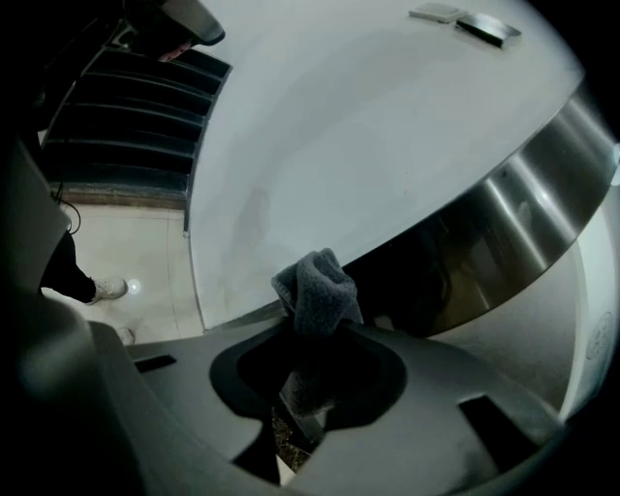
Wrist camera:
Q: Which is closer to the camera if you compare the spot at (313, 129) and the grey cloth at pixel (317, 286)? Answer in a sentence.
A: Looking at the spot at (313, 129) and the grey cloth at pixel (317, 286), the camera sits closer to the grey cloth at pixel (317, 286).
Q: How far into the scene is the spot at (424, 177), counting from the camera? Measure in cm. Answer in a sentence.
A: Relative to the camera, the spot at (424, 177) sits at a depth of 10.2cm.
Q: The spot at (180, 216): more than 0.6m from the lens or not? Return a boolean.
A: true
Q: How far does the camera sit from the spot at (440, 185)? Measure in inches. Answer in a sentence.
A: In camera coordinates, the spot at (440, 185) has a depth of 3.7in.
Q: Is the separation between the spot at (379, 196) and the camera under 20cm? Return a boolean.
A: true
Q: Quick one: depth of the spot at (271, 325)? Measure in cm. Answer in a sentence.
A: In this image, the depth of the spot at (271, 325) is roughly 8.0cm.
